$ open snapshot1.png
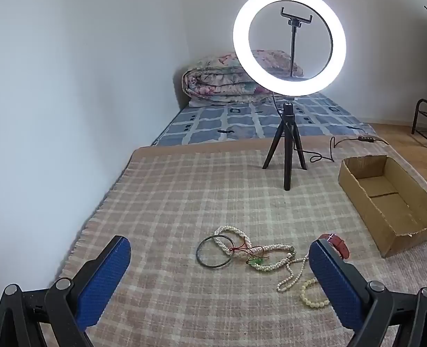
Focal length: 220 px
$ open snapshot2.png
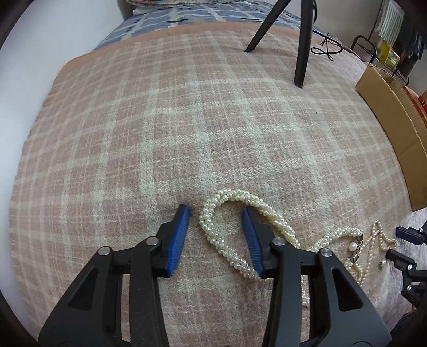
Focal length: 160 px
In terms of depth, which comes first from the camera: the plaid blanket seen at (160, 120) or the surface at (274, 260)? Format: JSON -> {"estimate": "surface at (274, 260)"}
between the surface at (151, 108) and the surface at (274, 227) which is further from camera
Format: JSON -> {"estimate": "surface at (151, 108)"}
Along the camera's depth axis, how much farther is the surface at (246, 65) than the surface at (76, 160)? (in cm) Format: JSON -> {"estimate_cm": 6.7}
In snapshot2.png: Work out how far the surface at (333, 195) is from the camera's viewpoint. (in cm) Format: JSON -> {"estimate_cm": 11.8}
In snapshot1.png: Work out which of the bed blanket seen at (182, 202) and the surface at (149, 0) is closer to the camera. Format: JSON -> {"estimate": "bed blanket seen at (182, 202)"}
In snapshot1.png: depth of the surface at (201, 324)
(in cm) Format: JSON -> {"estimate_cm": 25.8}
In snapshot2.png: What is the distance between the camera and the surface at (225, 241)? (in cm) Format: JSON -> {"estimate_cm": 10.6}
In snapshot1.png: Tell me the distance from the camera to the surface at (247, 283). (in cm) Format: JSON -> {"estimate_cm": 30.9}
